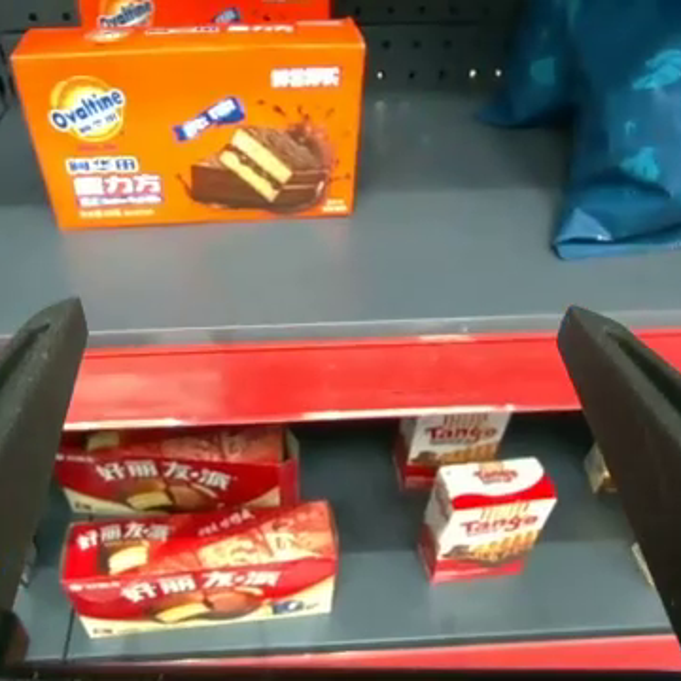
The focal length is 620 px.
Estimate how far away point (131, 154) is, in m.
0.344
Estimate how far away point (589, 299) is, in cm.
32.2
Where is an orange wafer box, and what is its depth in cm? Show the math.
Position in the image: (186, 116)
Endpoints: (29, 130), (360, 119)
Size in pixels = sqrt((360 - 29)^2 + (130 - 119)^2) = 331 px
Actual size: about 17.8 cm
Depth = focal length * actual size / size in pixels = 620 * 17.8 / 331 = 33.3 cm
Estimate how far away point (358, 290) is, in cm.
33.4
